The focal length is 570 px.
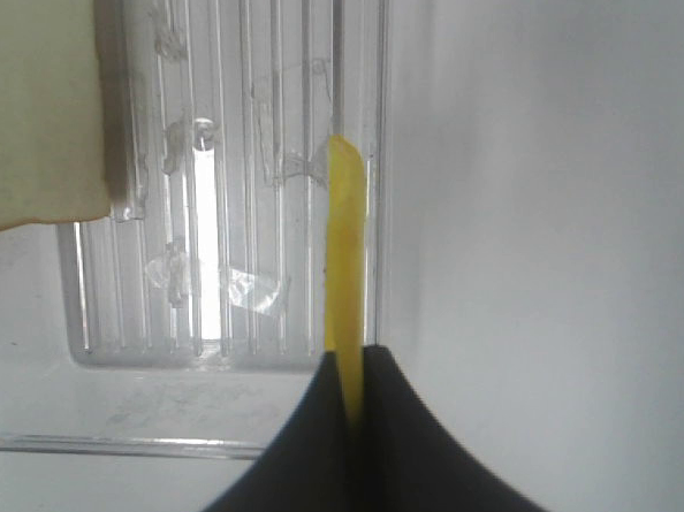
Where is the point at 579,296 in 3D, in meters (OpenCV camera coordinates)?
(0.095, 0.016, 0.231)

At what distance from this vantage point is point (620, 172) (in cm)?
22.0

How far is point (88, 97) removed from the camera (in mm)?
203

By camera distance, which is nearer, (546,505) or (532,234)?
(532,234)

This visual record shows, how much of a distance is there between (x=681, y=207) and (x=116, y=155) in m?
0.22

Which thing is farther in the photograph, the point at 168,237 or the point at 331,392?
the point at 168,237

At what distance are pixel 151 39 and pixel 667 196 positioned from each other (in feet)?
0.67

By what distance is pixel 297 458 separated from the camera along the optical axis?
0.08 metres

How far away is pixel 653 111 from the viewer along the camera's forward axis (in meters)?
0.21

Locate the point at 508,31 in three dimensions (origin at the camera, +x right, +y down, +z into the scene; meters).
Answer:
(0.061, -0.083, 0.211)

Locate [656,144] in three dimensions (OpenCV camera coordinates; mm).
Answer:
(119, -42, 217)

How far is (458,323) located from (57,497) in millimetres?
194

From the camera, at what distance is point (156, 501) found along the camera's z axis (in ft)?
0.86

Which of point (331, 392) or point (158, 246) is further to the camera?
point (158, 246)

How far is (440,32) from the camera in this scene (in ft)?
0.70

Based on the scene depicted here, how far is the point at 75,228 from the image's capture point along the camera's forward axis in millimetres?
231

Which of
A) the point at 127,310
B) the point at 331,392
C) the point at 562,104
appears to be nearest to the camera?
the point at 331,392

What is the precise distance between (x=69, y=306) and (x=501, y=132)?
0.610ft

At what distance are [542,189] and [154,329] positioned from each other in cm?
16.4

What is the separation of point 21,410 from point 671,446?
0.907 ft

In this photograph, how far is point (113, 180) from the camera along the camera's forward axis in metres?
0.22

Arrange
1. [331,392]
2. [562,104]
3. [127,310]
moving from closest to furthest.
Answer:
[331,392] → [562,104] → [127,310]

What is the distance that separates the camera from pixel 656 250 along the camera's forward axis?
0.23m
